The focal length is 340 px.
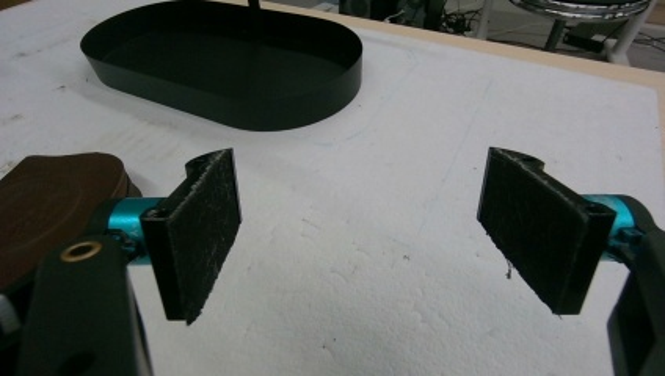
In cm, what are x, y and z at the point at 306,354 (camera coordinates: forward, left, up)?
(15.5, 1.2, -7.7)

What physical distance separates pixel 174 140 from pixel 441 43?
0.285m

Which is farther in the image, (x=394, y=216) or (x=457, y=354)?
(x=394, y=216)

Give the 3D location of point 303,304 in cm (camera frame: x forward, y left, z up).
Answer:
(17.2, 1.4, -5.9)

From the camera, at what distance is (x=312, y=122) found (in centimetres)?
27.2

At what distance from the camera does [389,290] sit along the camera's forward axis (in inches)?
6.87

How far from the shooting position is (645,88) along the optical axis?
0.944 ft

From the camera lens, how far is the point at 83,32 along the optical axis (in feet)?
1.411

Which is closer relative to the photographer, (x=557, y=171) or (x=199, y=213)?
(x=199, y=213)

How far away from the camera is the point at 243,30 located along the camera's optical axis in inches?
15.27

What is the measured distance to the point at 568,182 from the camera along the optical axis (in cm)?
21.9

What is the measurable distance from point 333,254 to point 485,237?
8.7cm

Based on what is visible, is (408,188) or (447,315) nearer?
(447,315)

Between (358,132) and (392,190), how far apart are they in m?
0.065

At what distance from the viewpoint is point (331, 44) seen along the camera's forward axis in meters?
0.346

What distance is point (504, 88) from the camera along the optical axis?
0.973 feet

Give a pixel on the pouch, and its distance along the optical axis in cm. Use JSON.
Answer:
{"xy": [55, 204], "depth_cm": 18.8}

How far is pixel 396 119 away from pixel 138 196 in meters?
0.195
